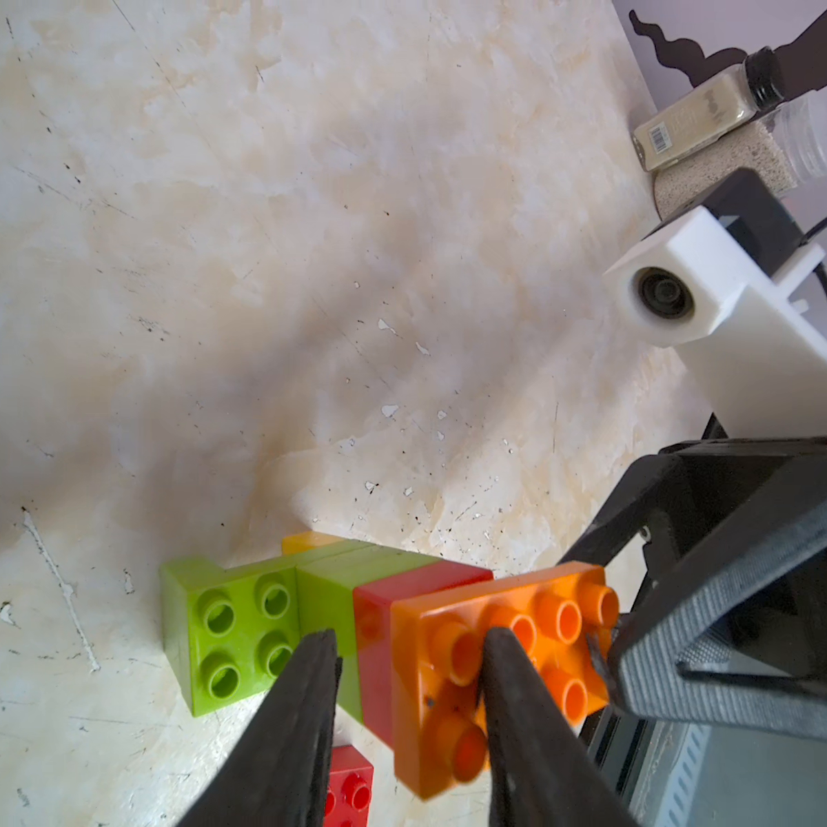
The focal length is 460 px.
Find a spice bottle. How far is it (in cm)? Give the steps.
Position in the image: (746, 90)
Edge pixels: (696, 86), (722, 134)
Apparent size = √((722 - 696)² + (134 - 86)²) = 55 px
Real size ≈ 4.4 cm
Distance = focal length · real size / apparent size = 460 · 4.4 / 55 = 36.8 cm
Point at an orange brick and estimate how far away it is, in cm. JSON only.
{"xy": [557, 604], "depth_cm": 10.5}
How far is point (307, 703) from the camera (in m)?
0.074
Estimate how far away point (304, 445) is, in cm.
21.5
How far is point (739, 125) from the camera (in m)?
0.391
